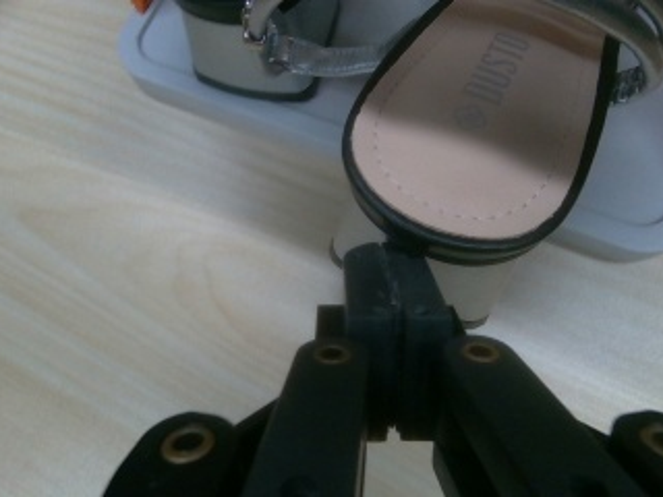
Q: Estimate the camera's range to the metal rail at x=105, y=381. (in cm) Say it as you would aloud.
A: Metal rail not visible.
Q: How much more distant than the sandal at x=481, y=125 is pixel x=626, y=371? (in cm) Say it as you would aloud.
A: Five centimetres.
